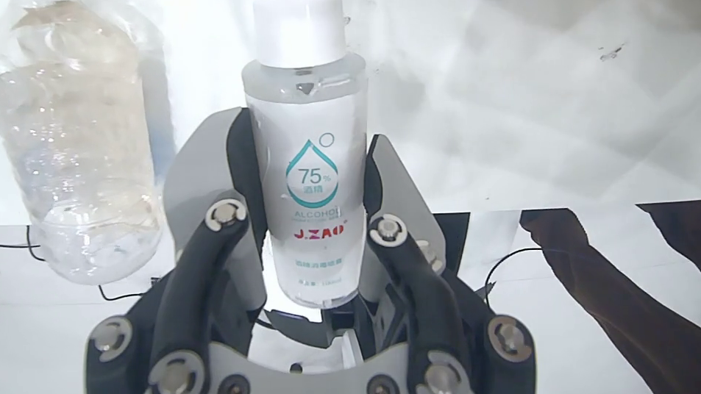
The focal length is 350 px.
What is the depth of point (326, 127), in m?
0.11
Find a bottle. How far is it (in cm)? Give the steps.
Position in the image: (304, 85)
Edges: (246, 99), (365, 79)
Apparent span = √((365 − 246)² + (99 − 79)²) = 121 px
Actual span ≈ 3.7 cm
Distance = focal length × actual span / apparent span = 350 × 3.7 / 121 = 10.7 cm
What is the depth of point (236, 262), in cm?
8.8
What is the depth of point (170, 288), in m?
0.08
